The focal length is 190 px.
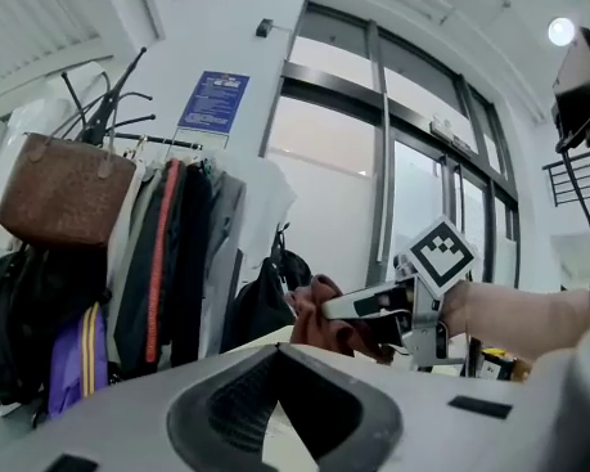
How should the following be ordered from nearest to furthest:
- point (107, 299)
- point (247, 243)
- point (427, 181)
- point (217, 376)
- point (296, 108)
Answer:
point (217, 376) → point (107, 299) → point (247, 243) → point (296, 108) → point (427, 181)

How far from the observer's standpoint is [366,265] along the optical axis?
4.473 ft

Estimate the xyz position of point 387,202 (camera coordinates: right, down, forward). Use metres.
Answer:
(0.694, -0.254, 1.412)

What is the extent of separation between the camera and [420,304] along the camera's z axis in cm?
18.7

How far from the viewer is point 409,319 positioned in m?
0.201

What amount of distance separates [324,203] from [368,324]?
1191mm

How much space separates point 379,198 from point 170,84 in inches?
62.89

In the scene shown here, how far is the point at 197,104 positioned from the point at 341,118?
1.149 metres

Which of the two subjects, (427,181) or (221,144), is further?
(427,181)

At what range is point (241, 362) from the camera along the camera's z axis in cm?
7.9

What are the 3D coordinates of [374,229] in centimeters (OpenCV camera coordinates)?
(58.0, -5.1, 139.0)

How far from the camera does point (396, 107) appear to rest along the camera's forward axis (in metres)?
1.552

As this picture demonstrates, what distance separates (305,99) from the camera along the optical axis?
145.8 centimetres

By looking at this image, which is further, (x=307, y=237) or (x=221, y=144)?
(x=307, y=237)

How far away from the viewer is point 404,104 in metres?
1.606

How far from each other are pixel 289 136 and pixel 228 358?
154.4 cm

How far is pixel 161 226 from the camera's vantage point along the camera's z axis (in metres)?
0.483

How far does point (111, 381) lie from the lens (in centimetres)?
33.9

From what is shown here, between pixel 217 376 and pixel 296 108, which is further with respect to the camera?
pixel 296 108

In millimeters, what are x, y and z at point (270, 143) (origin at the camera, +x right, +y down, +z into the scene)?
(-167, -680, 1355)

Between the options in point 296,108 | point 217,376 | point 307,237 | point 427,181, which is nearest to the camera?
point 217,376

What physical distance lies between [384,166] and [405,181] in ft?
0.912

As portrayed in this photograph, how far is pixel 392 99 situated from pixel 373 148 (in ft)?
1.955
